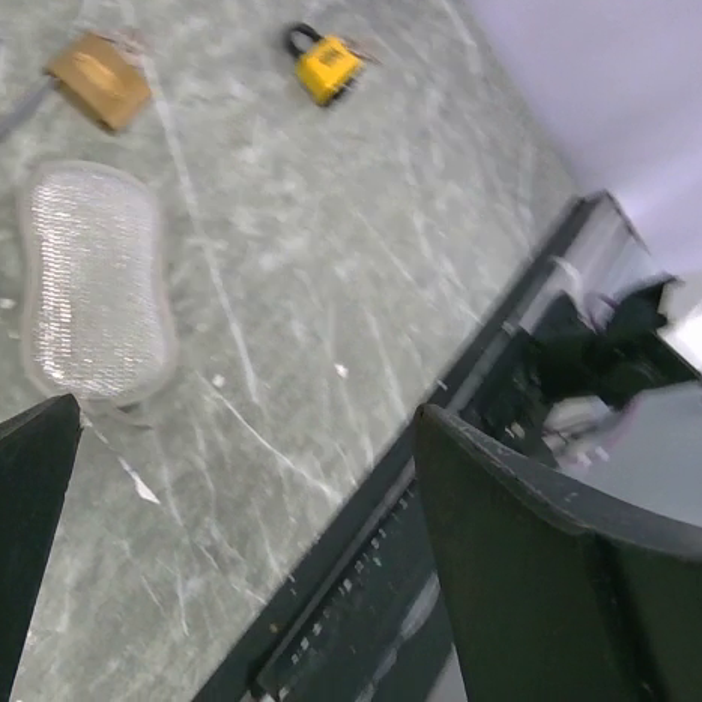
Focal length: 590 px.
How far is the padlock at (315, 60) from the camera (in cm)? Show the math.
Actual size ≈ 4.8 cm
Opposite edges: (299, 77), (339, 37)
Size in pixels = √((339 - 299)² + (77 - 37)²) = 57 px
Depth = focal length · actual size / size in pixels = 590 · 4.8 / 57 = 49.7 cm
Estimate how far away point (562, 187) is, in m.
0.675
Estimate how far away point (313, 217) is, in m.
0.473
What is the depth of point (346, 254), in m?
0.484
